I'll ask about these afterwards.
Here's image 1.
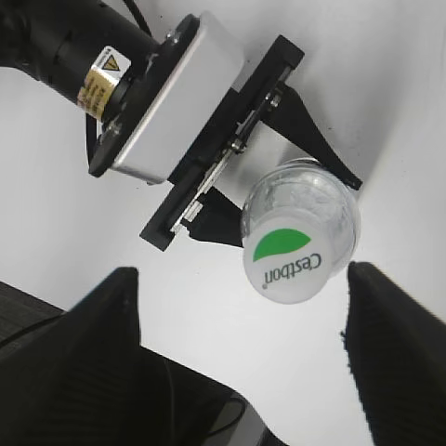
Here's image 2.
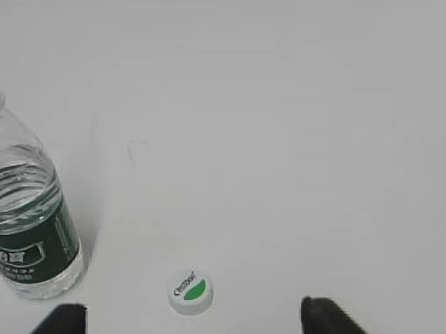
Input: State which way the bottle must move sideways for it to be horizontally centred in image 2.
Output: Right.
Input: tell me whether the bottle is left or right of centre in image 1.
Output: Right.
